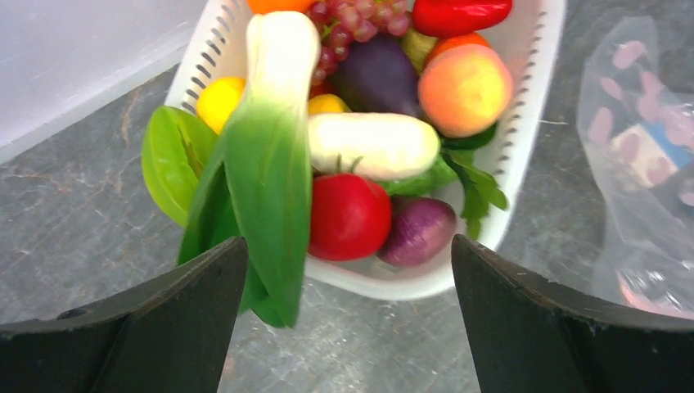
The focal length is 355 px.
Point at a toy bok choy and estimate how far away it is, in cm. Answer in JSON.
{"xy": [270, 155], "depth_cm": 21.3}
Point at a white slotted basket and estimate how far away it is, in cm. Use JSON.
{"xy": [528, 106], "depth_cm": 27.4}
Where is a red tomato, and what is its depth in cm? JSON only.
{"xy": [347, 214], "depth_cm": 25.7}
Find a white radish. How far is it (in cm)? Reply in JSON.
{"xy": [372, 145], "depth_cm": 28.1}
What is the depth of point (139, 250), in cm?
42.3
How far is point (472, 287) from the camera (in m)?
0.122
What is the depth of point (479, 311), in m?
0.115
